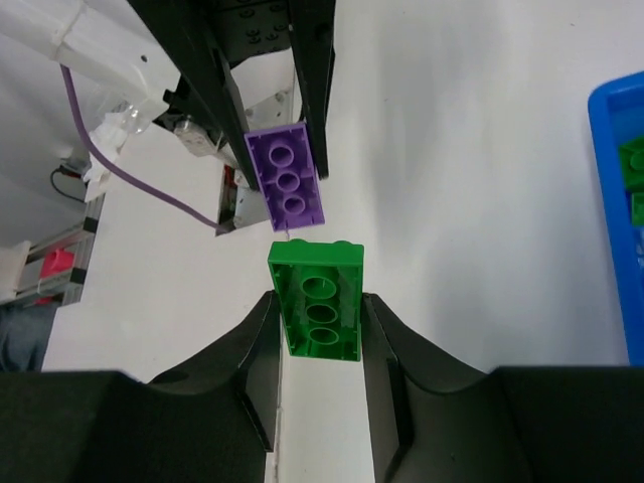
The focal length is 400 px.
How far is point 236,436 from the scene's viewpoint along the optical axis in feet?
0.23

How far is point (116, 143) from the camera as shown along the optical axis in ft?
2.80

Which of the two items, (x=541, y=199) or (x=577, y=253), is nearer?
(x=577, y=253)

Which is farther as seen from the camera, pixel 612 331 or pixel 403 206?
pixel 403 206

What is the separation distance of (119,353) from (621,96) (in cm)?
68.1

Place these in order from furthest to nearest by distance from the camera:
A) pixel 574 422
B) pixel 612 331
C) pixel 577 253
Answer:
pixel 577 253, pixel 612 331, pixel 574 422

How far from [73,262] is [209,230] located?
0.41m

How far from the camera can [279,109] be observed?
1.834 ft

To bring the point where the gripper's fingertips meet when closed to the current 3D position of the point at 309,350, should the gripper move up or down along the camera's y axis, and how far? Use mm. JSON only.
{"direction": "down", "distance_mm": 24}

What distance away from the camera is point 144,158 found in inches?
30.59

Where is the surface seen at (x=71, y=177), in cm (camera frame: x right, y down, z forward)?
(-80.9, -21.6, 123.1)

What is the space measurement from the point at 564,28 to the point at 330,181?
27.3 centimetres

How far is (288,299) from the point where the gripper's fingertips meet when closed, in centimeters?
1.3

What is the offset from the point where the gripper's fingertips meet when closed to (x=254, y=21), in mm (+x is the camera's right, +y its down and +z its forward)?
(-35, -134, 48)

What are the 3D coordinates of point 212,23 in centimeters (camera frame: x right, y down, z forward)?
(-5.7, -10.8, 19.0)

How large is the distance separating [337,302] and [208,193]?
503mm

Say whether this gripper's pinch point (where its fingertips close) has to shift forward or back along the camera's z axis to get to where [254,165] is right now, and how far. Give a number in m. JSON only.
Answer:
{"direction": "forward", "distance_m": 0.062}

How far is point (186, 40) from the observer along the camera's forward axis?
0.16 metres

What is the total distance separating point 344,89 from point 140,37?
24.0cm

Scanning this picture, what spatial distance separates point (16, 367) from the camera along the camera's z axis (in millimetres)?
876

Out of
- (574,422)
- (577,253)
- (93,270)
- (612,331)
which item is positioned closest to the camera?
(574,422)

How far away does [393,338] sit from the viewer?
0.10 metres

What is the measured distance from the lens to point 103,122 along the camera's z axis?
0.91 metres

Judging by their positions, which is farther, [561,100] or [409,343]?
[561,100]

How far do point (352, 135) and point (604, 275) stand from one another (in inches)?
11.79

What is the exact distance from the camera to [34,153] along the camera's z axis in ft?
3.88

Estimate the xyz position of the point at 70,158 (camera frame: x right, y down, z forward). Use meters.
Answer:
(-0.786, -0.267, 1.191)
